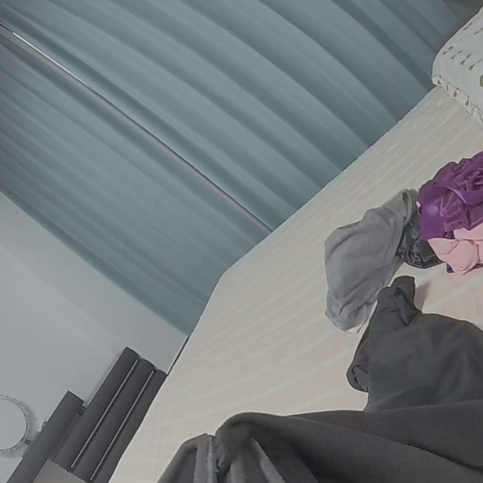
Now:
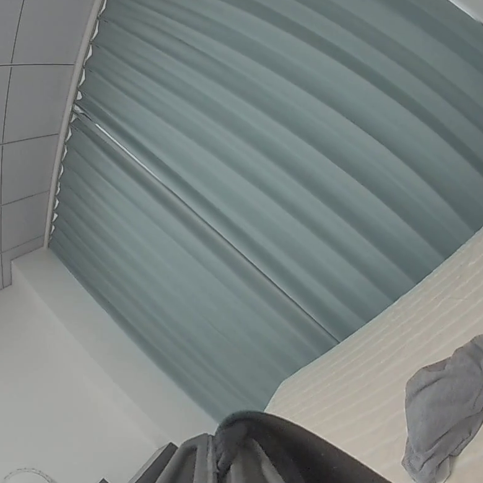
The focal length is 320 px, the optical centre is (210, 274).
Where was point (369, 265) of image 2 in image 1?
[300, 157]
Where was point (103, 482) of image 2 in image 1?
[68, 394]
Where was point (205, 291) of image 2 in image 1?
[142, 193]
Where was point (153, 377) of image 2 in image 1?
[101, 287]
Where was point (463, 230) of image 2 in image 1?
[388, 120]
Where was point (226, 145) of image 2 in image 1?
[153, 42]
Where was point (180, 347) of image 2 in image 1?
[124, 254]
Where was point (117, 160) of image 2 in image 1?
[39, 68]
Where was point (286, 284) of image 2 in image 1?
[220, 179]
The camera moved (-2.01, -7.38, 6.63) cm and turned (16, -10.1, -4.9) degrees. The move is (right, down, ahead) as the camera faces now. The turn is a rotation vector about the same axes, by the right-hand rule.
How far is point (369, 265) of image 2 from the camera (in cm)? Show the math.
Match in image 1: (300, 157)
Lens distortion: too large to triangulate
Depth by eye ≈ 158.5 cm
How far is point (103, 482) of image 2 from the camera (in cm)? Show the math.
Match in image 1: (68, 394)
Lens distortion: too large to triangulate
Depth by eye ≈ 219.9 cm
